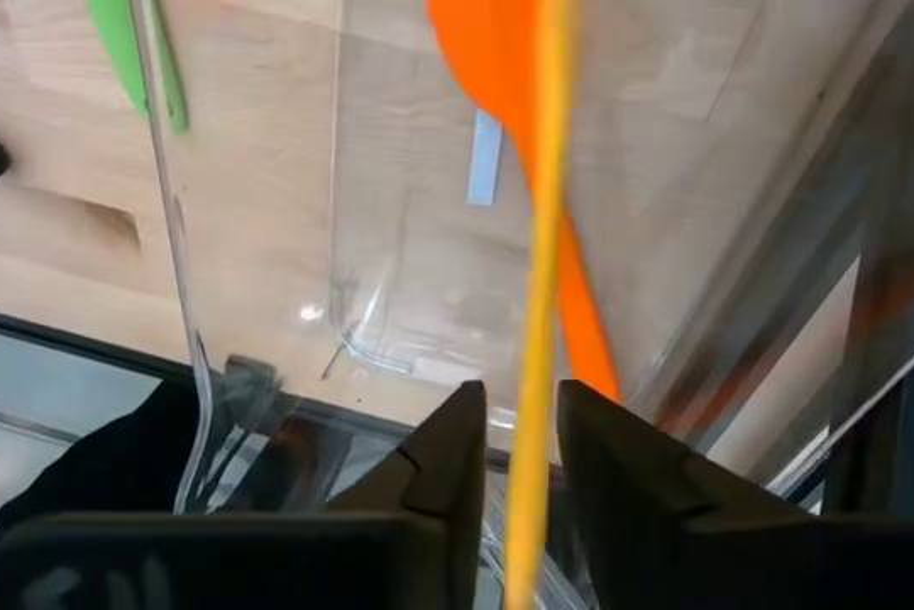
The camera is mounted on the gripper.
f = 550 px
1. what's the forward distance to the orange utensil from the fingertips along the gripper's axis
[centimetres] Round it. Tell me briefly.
Roughly 9 cm ahead of the tips.
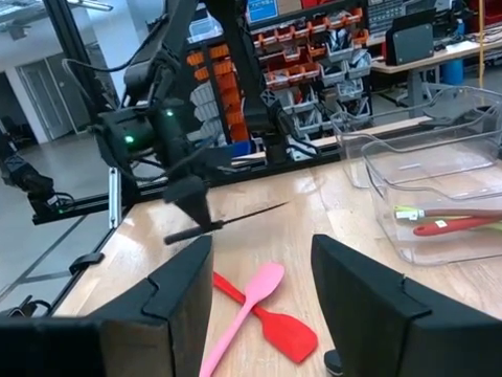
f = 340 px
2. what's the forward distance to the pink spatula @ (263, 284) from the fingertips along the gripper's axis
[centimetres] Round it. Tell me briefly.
Roughly 25 cm ahead of the tips.
